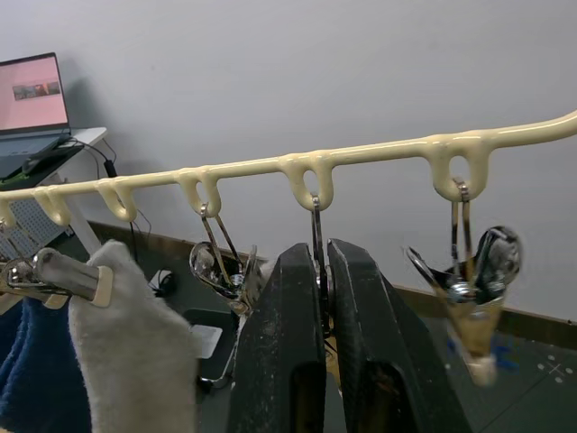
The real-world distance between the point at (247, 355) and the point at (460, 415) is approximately 3.7 cm.
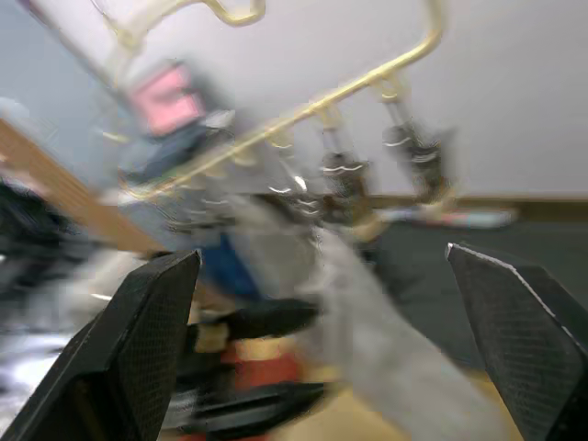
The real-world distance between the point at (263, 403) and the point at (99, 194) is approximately 47.8 cm.
